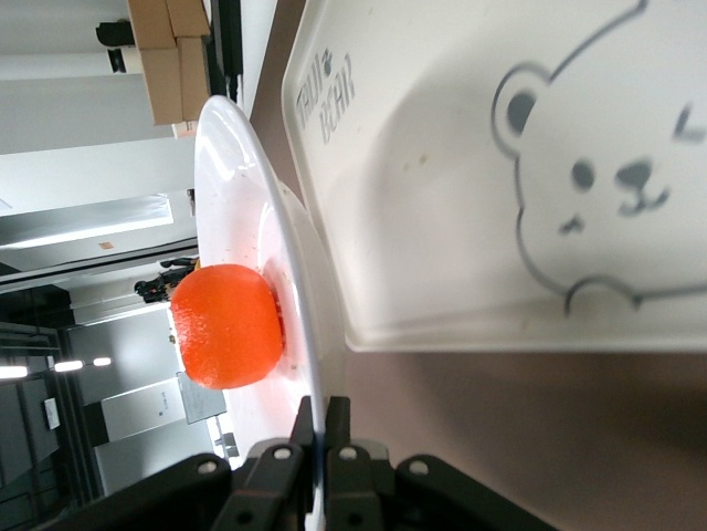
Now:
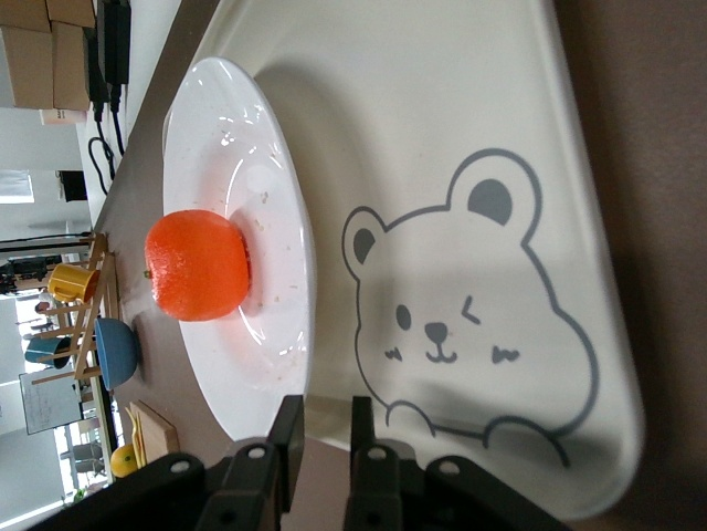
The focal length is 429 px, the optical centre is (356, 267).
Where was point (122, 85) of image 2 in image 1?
[238, 76]
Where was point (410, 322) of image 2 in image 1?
[594, 177]
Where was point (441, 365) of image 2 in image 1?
[644, 214]
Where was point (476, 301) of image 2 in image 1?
[698, 108]
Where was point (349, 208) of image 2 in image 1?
[500, 77]
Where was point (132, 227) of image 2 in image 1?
hidden
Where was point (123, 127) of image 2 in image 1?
hidden
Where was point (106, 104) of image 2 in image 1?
hidden
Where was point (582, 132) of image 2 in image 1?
out of view
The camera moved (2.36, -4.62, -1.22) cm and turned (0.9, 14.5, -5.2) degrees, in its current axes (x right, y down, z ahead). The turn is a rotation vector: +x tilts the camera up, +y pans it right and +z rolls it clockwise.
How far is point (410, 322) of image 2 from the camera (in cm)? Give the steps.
Match in image 1: (594, 177)
Lens distortion: small
With the camera's turn undone = (594, 177) rotated by (-0.9, -14.5, 5.2) degrees = (473, 208)
Shift in y = 208 - 322 = -114 px
Pixels from centre = 208 - 267 = -59 px
Depth = (focal length * move down - pixels from centre * move ahead) / shift = (429 * (-4.62) - (-59) * (-1.22)) / (-114) = (-1981.98 - 71.98) / (-114) = -2053.96 / (-114) = 18.0 cm
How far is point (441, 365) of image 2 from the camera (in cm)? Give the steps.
Match in image 1: (644, 214)
Lens distortion: small
With the camera's turn undone = (644, 214) rotated by (-0.9, -14.5, 5.2) degrees = (509, 245)
Shift in y = 245 - 365 = -120 px
Pixels from centre = 245 - 267 = -22 px
Depth = (focal length * move down - pixels from centre * move ahead) / shift = (429 * (-4.62) - (-22) * (-1.22)) / (-120) = (-1981.98 - 26.84) / (-120) = -2008.82 / (-120) = 16.7 cm
